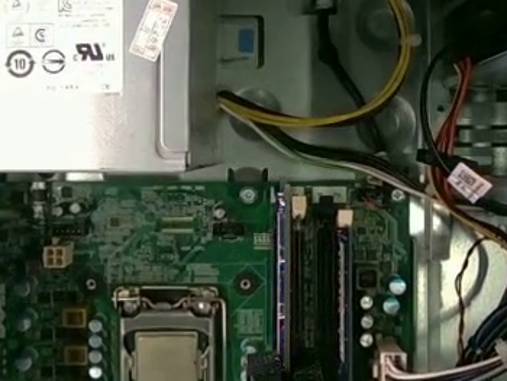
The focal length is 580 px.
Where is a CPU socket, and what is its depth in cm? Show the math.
Pixel: (168, 323)
Opposite edges: (120, 354), (216, 354)
Size in the image = 216 - 120 = 96 px
Physical size ≈ 4.5 cm
Depth = focal length × physical size / size in the image = 580 × 4.5 / 96 = 27.2 cm
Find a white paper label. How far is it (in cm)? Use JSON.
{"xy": [155, 23], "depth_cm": 13.8}
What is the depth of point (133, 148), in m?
0.138
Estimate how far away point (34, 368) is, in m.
0.278
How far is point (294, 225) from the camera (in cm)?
27.4
